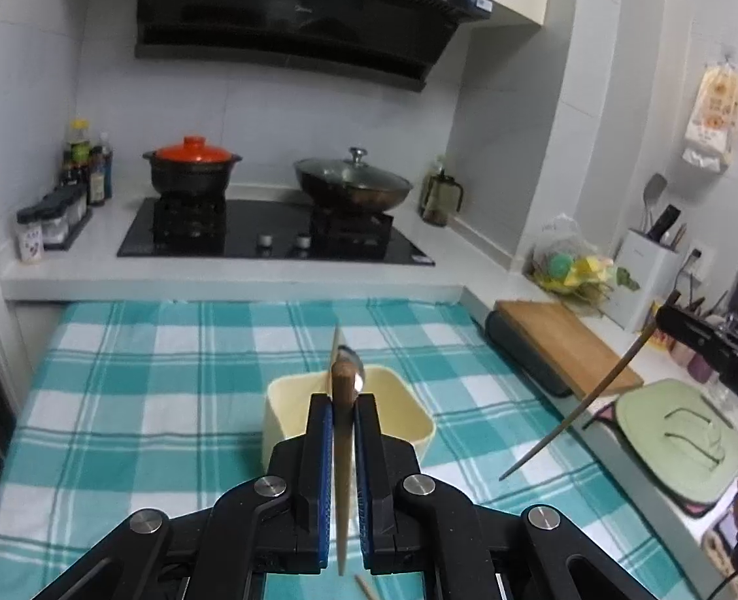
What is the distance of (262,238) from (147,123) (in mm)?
574

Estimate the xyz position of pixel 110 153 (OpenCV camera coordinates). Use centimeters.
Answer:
(-72.1, -42.1, 91.9)

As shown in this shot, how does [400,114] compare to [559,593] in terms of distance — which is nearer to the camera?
[559,593]

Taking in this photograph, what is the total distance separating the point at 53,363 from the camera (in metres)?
0.475

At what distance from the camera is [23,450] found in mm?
335

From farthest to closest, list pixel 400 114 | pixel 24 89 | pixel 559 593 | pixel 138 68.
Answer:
pixel 400 114
pixel 138 68
pixel 24 89
pixel 559 593

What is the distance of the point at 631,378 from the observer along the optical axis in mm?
657

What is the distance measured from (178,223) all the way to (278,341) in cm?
40.4

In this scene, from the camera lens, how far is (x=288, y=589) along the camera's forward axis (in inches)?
12.35

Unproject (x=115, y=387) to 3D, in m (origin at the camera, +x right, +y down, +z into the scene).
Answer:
(-0.356, 0.125, 0.481)

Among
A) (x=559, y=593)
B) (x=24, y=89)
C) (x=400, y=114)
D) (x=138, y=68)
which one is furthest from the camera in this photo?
(x=400, y=114)

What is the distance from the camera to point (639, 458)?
477 mm

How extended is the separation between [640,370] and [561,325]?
226 millimetres

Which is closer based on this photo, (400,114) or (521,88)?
(521,88)

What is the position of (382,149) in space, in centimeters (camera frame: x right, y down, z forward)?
(4.8, -49.7, 127.2)

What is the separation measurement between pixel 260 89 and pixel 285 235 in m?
0.485

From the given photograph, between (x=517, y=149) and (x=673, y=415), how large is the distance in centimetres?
78.8

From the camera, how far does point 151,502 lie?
1.159 feet

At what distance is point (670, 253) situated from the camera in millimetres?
810

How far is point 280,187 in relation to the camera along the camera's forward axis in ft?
4.007

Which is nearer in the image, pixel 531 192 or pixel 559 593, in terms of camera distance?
pixel 559 593

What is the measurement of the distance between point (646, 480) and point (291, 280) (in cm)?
70.8

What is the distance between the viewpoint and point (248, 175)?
1.170 m
